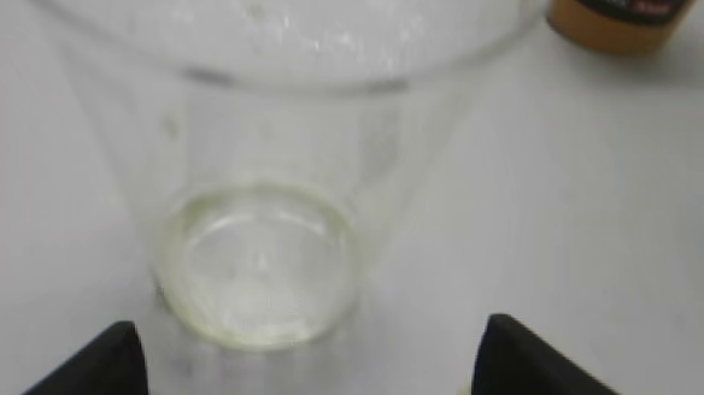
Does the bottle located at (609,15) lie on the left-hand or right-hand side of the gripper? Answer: right
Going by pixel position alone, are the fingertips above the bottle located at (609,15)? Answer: no
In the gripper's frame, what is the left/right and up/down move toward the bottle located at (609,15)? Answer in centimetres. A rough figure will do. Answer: right by 11 and up by 6
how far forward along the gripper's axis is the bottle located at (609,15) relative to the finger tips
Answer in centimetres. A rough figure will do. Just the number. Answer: 14
